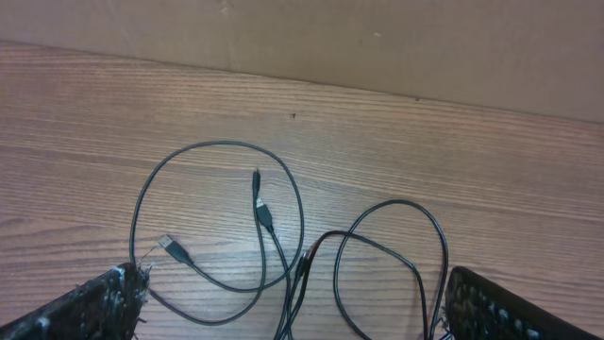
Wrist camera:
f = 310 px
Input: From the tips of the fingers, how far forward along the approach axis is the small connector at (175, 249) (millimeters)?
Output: Still 229 mm.
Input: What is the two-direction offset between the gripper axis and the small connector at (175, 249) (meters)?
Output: It's 0.156 m to the left and 0.178 m down.
